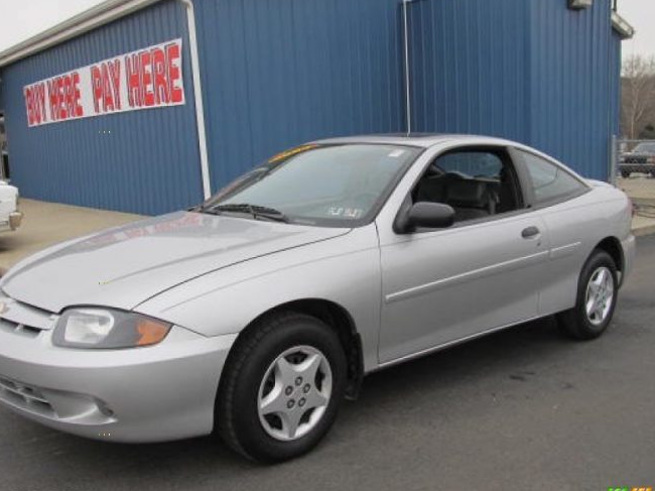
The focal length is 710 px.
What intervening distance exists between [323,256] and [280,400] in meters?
0.72

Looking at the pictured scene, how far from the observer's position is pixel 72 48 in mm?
13492

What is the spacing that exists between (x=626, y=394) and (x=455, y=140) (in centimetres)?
181

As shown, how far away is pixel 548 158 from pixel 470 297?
154 centimetres

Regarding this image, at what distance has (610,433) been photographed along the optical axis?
3694 mm

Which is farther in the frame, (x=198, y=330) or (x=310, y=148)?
(x=310, y=148)

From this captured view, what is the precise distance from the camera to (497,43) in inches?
425

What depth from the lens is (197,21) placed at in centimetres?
992

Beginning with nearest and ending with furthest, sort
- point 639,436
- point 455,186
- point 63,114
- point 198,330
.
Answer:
1. point 198,330
2. point 639,436
3. point 455,186
4. point 63,114

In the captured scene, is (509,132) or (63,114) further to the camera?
(63,114)

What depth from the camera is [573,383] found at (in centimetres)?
441

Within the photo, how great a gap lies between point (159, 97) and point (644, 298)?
25.0 ft

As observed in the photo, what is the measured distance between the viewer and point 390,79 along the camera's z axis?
468 inches

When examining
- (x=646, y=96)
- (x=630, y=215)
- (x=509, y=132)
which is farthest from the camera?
(x=646, y=96)

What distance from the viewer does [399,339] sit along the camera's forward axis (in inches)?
150

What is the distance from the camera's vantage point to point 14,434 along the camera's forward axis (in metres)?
3.72

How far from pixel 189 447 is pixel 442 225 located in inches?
67.3

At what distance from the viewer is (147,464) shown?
336cm

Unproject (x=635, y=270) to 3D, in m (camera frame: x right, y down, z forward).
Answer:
(3.37, 0.27, 7.93)

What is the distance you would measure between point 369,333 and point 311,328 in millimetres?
422

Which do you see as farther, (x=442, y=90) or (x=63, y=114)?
(x=63, y=114)

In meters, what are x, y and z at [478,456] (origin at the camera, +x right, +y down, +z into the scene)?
(0.72, 1.00, 3.43)

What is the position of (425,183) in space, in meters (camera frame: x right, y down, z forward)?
(0.61, -0.38, 4.45)
